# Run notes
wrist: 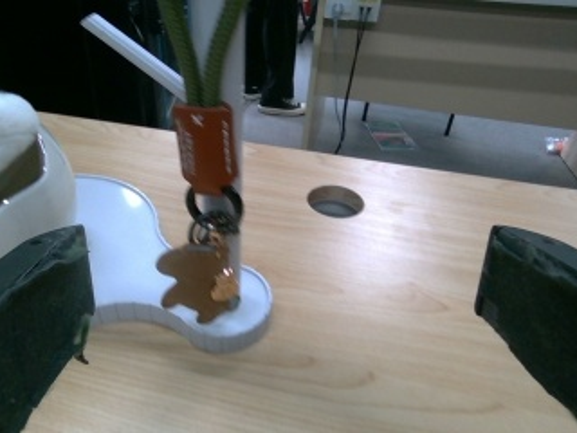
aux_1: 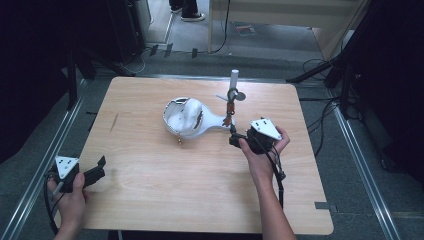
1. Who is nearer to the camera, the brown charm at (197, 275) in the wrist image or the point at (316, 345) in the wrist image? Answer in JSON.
{"value": "brown charm at (197, 275) in the wrist image"}
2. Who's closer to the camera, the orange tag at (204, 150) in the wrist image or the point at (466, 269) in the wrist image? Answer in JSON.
{"value": "orange tag at (204, 150) in the wrist image"}
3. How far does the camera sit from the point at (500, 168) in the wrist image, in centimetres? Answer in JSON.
{"value_cm": 180}
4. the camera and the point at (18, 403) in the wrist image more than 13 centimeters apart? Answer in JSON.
{"value": false}
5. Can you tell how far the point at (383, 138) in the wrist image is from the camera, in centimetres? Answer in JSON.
{"value_cm": 195}
